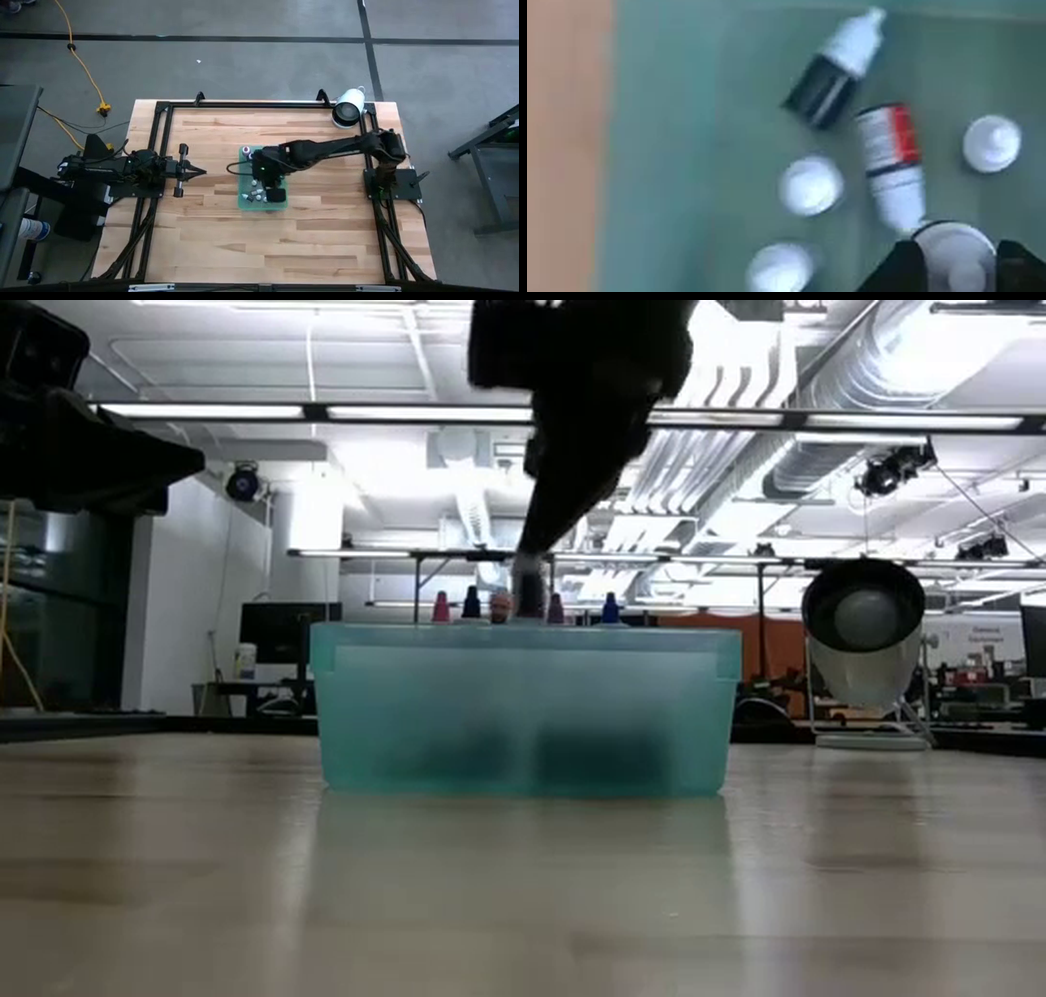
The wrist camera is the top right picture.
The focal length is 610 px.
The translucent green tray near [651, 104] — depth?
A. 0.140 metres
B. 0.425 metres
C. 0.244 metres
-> C.
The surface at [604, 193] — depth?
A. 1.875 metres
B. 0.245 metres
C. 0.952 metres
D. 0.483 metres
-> B.
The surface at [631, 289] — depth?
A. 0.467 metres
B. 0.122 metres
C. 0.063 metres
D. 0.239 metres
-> D.
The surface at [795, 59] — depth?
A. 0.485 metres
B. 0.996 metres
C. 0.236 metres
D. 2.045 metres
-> C.
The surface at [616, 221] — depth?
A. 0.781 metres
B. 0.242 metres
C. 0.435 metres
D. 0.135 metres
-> B.
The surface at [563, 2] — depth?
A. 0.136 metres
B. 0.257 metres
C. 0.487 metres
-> B.
